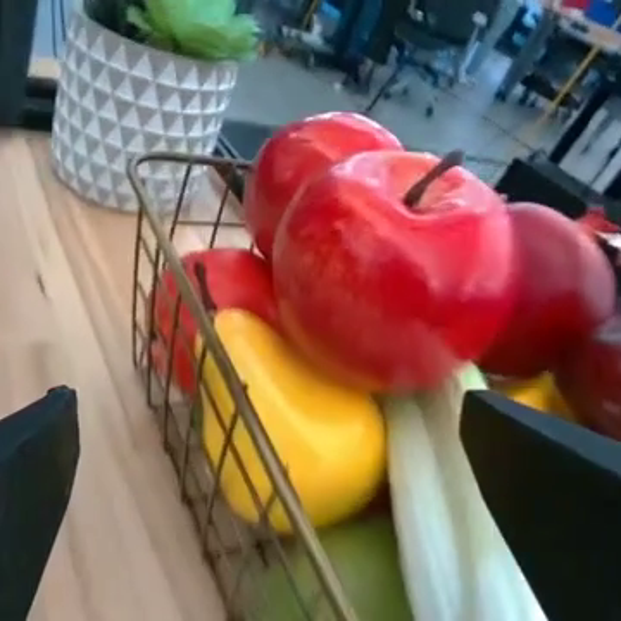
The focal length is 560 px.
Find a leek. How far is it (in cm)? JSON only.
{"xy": [466, 585], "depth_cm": 14.0}
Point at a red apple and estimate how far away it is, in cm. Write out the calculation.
Pixel: (318, 140)
Edge pixels: (245, 216), (366, 119)
Size in the image = sqrt((366 - 245)**2 + (216 - 119)**2) = 155 px
Real size ~ 6.8 cm
Depth = focal length * real size / size in the image = 560 * 6.8 / 155 = 24.6 cm
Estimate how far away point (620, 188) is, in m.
2.044
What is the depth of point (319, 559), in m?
0.137
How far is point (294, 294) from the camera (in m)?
0.187
